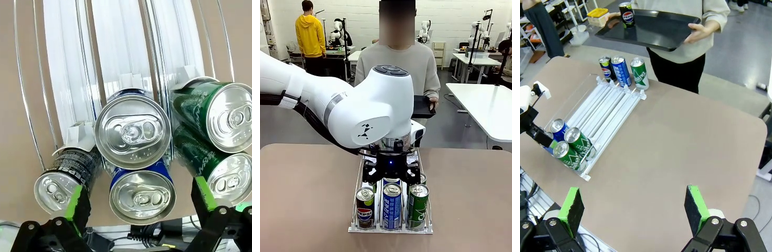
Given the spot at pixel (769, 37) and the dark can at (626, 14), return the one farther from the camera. spot at pixel (769, 37)
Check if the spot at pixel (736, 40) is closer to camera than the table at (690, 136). No.
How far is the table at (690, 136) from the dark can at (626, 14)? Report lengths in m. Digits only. 0.48
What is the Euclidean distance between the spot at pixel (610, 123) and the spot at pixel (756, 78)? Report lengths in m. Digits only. 1.88
